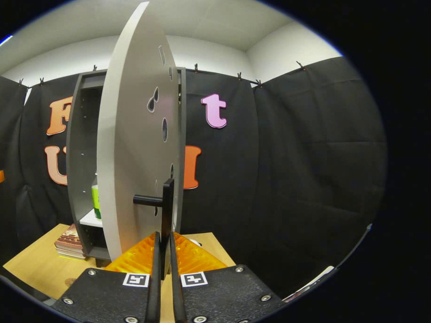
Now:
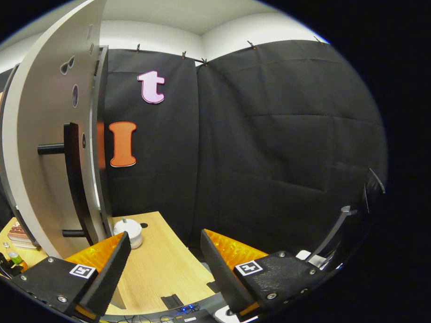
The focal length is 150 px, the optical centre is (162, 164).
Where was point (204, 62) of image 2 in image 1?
[259, 84]
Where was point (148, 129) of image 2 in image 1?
[212, 154]
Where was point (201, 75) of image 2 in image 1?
[258, 98]
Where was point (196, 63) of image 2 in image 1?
[252, 85]
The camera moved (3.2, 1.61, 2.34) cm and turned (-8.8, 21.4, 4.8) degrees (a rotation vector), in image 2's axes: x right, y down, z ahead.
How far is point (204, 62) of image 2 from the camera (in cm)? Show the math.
In image 1: (259, 84)
Lens distortion: too large to triangulate
Estimated depth ≈ 99.4 cm
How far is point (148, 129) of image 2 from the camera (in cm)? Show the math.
In image 1: (212, 154)
Lens distortion: too large to triangulate
Estimated depth ≈ 100.9 cm
